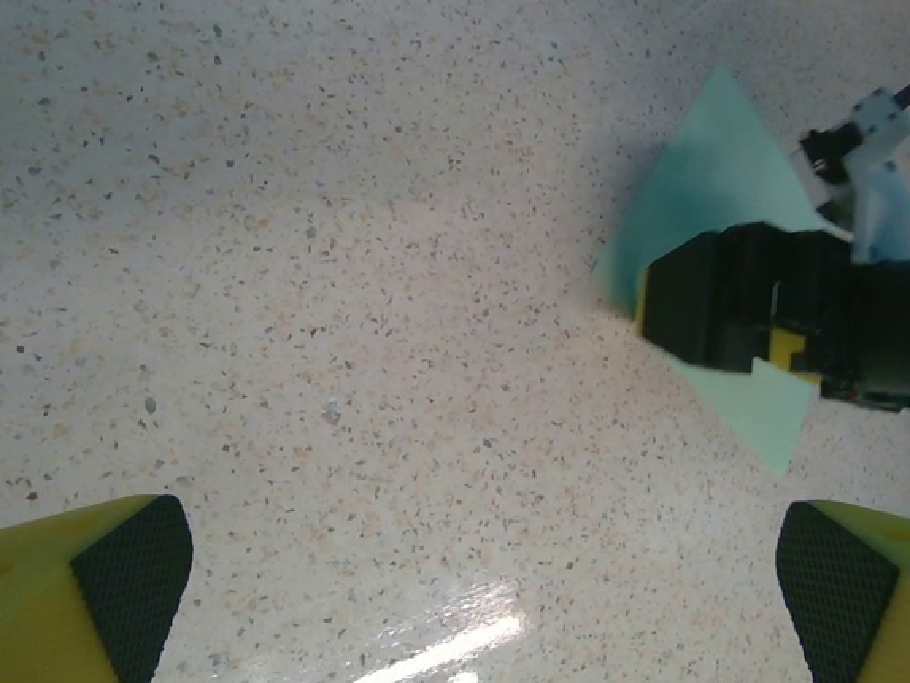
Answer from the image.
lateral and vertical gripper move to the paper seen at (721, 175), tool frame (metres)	right by 0.149, down by 0.033
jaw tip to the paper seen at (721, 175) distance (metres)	0.350
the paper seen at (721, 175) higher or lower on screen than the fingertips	higher
